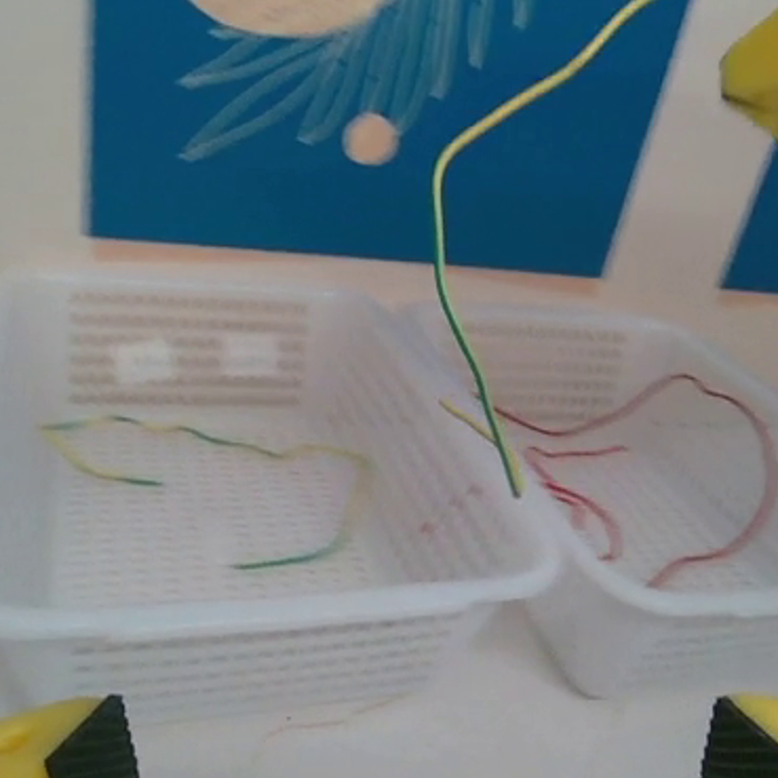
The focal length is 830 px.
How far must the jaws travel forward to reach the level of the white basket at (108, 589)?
29.1 cm
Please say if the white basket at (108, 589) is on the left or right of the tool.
left
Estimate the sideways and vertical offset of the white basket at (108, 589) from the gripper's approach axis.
left 16.0 cm, down 19.6 cm
